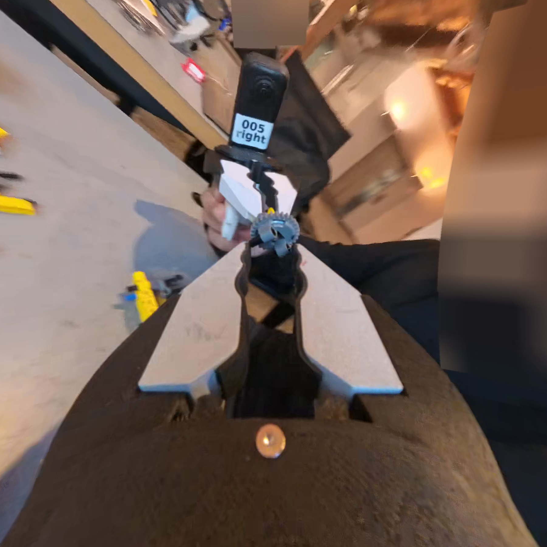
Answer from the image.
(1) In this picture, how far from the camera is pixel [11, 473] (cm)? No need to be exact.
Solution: It's roughly 12 cm from the lens.
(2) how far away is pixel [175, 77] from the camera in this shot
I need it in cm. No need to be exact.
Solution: The camera is 39 cm from pixel [175, 77].
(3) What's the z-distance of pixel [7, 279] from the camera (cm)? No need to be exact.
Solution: The camera is 16 cm from pixel [7, 279].
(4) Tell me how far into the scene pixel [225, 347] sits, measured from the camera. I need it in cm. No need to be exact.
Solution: Depth: 7 cm.
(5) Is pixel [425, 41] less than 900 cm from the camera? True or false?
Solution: True.
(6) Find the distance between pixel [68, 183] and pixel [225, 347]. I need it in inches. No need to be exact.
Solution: Straight line: 10 in.
